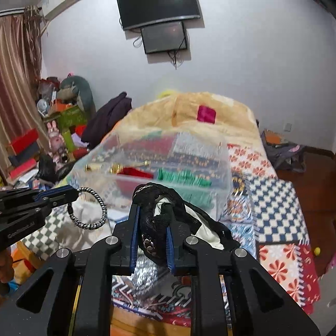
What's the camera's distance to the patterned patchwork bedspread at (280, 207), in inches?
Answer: 10.0 in
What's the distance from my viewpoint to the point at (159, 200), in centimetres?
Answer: 12.4 cm
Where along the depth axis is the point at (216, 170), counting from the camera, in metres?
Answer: 0.350 m
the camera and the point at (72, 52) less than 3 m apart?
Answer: yes
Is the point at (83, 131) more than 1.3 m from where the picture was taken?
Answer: no
